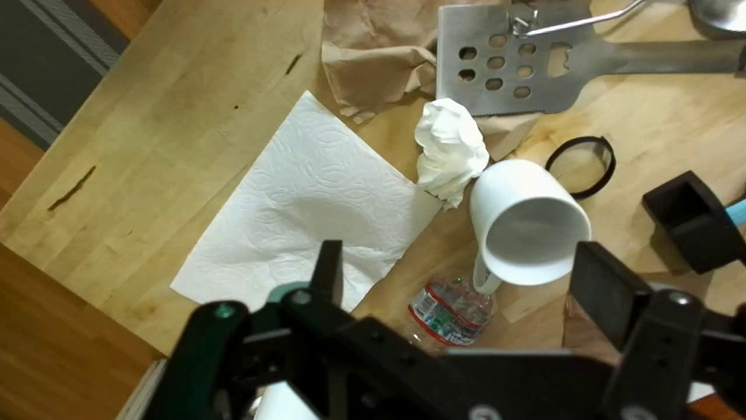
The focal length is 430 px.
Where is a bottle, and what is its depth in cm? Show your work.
Pixel: (448, 314)
Edges: (418, 293), (476, 338)
Size in pixels = √((476 − 418)² + (338 − 293)²) = 73 px
Actual size ≈ 7.2 cm
Distance = focal length × actual size ÷ size in pixels = 430 × 7.2 ÷ 73 = 42.4 cm
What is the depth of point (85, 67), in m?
1.210
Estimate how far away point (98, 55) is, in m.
1.192
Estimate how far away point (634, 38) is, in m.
0.344
